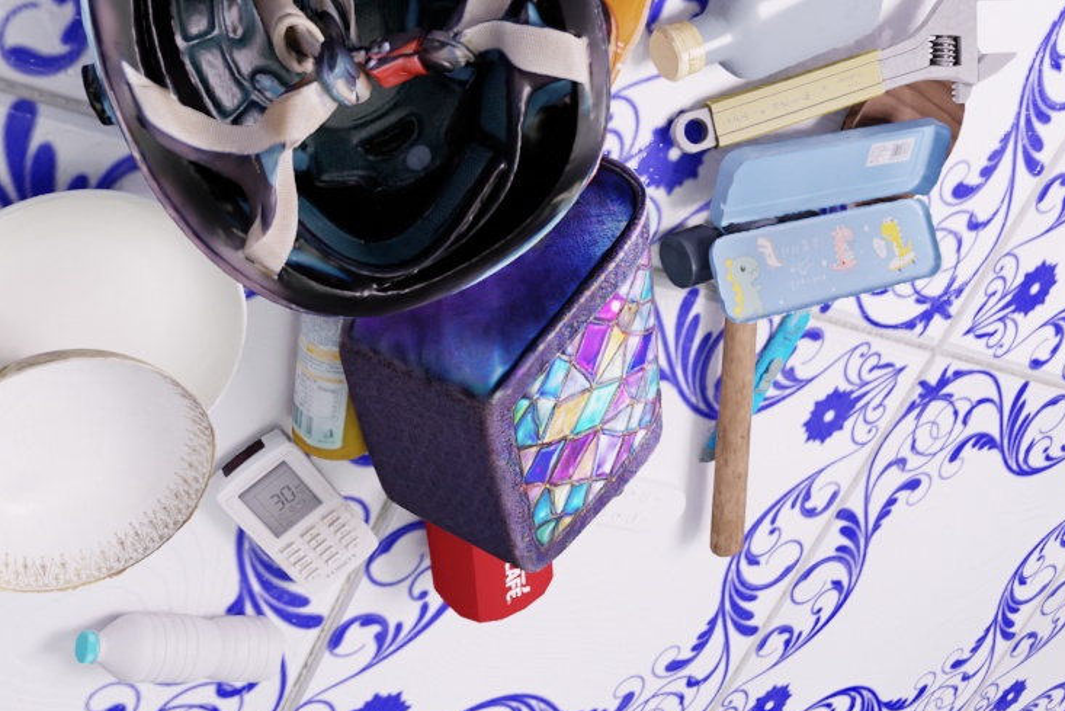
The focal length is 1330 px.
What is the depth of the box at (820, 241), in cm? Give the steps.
Edge pixels: (708, 251), (939, 250)
True size ≈ 16.3 cm
Size in the image = √((939 − 708)² + (251 − 250)²) = 231 px
Depth = focal length × true size ÷ size in the image = 1330 × 16.3 ÷ 231 = 93.8 cm
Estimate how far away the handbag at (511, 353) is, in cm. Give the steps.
Edge pixels: (355, 411), (651, 223)
True size ≈ 21.4 cm
Size in the image = √((651 − 355)² + (411 − 223)²) = 351 px
Depth = focal length × true size ÷ size in the image = 1330 × 21.4 ÷ 351 = 81.1 cm
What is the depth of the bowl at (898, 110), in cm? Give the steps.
Edge pixels: (847, 110), (958, 137)
True size ≈ 8.4 cm
Size in the image = √((958 − 847)² + (137 − 110)²) = 114 px
Depth = focal length × true size ÷ size in the image = 1330 × 8.4 ÷ 114 = 98.0 cm
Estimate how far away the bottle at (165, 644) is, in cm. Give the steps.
Edge pixels: (73, 645), (283, 653)
True size ≈ 13.6 cm
Size in the image = √((283 − 73)² + (653 − 645)²) = 210 px
Depth = focal length × true size ÷ size in the image = 1330 × 13.6 ÷ 210 = 86.1 cm
